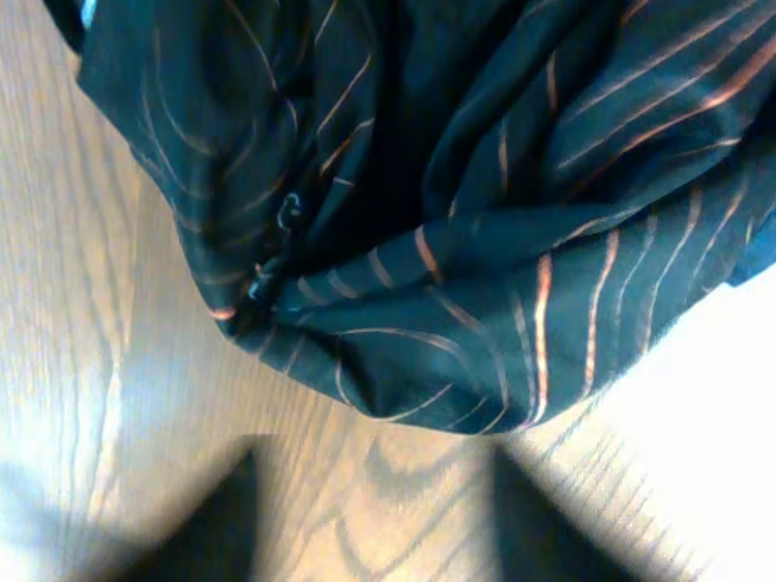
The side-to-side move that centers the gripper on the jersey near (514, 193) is 3.6 centimetres right.
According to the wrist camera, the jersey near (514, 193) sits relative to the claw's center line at 3.2 centimetres up.
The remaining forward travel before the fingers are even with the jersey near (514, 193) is 6.4 centimetres.
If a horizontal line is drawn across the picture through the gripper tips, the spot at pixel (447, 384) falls above it.
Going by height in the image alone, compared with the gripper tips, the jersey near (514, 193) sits higher.
